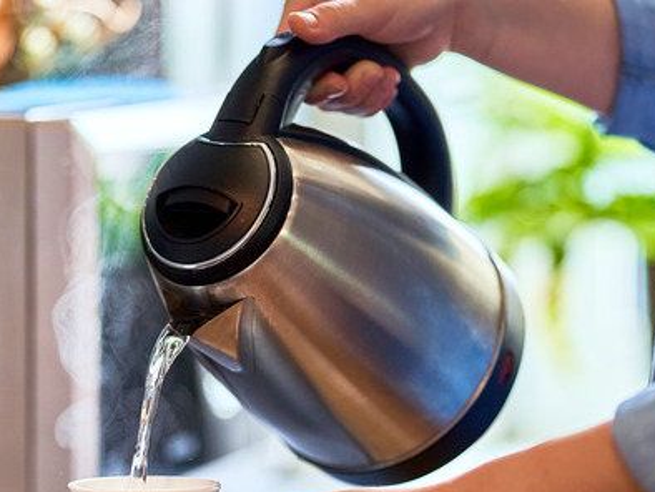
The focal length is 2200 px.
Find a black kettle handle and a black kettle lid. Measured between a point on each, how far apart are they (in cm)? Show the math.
Black kettle handle: at (291, 85), depth ≈ 114.5 cm
Black kettle lid: at (215, 208), depth ≈ 108.9 cm
Difference across the image ≈ 7.8 cm
Depth difference = 114.5 - 108.9 = 5.6 cm
Distance = √(difference across the image² + depth difference²) = √(7.8² + 5.6²) = 9.6 cm
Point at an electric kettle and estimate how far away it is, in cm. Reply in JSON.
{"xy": [334, 276], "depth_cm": 110.1}
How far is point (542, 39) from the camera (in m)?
1.302
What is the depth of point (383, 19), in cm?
121.9
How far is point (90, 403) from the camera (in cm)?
142.5
